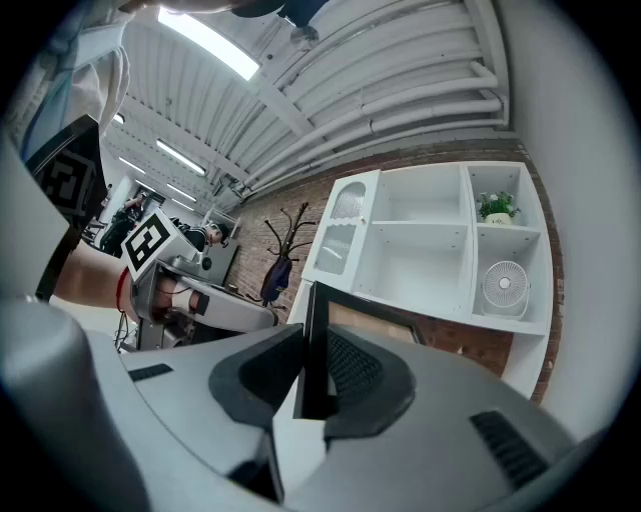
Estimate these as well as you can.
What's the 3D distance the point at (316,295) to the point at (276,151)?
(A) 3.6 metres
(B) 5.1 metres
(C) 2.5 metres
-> C
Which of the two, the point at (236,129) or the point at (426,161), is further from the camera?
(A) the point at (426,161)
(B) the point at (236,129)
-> B
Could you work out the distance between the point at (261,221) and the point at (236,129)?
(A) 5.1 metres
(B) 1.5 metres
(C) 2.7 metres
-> B
